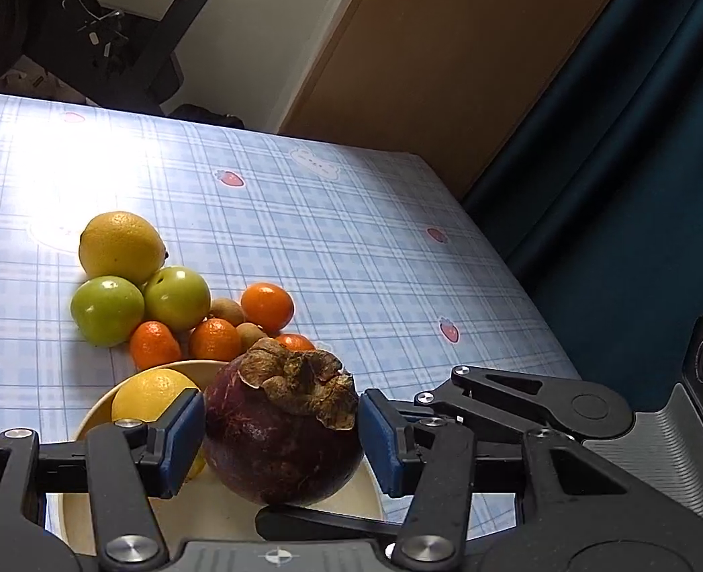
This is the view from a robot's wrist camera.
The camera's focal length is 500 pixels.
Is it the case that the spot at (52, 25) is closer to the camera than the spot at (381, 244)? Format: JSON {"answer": false}
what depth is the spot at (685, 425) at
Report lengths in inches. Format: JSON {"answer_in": 6.2}
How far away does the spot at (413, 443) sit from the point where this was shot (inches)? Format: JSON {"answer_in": 4.2}
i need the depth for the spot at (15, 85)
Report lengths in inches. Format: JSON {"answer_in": 39.6}
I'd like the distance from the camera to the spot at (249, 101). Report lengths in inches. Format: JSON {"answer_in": 51.1}
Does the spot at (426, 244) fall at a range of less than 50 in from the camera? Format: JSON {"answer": true}
